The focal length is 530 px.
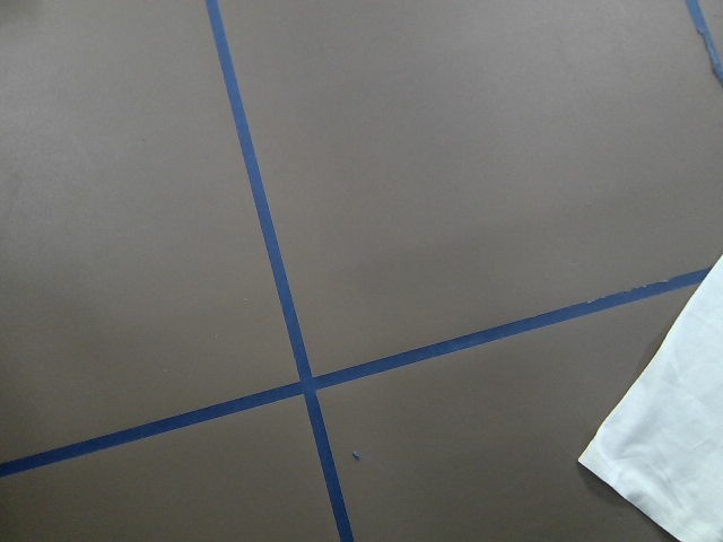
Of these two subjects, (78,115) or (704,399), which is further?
(78,115)

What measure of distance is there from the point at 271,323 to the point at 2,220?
0.785 ft

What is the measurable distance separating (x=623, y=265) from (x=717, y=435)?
14.9 cm

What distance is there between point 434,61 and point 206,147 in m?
0.206

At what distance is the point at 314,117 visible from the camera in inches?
17.39

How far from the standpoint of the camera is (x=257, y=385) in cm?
41.4

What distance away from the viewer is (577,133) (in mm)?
439

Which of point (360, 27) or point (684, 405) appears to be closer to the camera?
point (684, 405)

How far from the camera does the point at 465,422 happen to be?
410 mm

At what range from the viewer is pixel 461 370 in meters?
0.415

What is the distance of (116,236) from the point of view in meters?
0.430

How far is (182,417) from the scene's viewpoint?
1.349ft

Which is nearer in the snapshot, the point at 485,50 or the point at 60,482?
the point at 60,482

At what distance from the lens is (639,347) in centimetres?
41.7

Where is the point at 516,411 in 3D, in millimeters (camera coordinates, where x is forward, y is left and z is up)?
(411, -121, -108)

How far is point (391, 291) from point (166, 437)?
21.0 centimetres

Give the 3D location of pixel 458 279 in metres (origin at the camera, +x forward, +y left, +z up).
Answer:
(0.424, -0.077, -0.004)

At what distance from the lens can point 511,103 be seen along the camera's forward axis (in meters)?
0.442

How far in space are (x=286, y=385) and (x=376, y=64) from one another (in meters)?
0.278

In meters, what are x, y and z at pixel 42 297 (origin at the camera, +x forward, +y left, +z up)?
(0.423, 0.258, -0.019)

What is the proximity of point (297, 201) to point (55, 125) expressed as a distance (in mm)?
215
